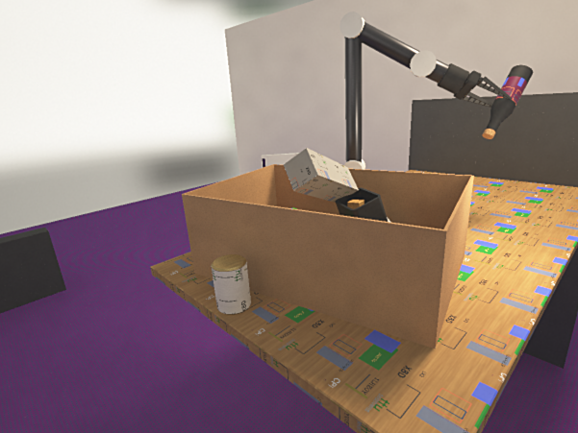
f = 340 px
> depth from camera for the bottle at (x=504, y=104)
It's 1.004 m away.
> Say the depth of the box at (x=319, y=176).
The depth is 0.724 m.
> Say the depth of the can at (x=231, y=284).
It's roughly 0.688 m from the lens.
